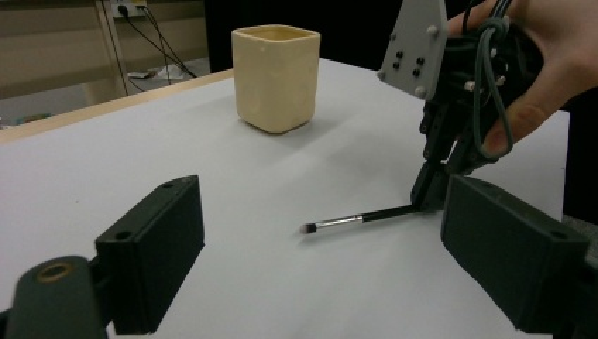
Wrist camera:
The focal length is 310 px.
In this photo, of pixel x=171, y=276 and the thin black makeup brush seen at x=360, y=216, the more distant one is the thin black makeup brush seen at x=360, y=216.
The Euclidean distance from the thin black makeup brush seen at x=360, y=216 to pixel x=449, y=89 measures 11.4 centimetres.
Measured from the camera, pixel x=318, y=57 is 36.0 centimetres away.
The z-distance from the camera to pixel x=34, y=50 is 126.4 centimetres.
The distance from the camera to pixel x=516, y=81 is 18.4 centimetres.
As for pixel x=212, y=291 and pixel x=116, y=84, the farther away is pixel x=116, y=84.
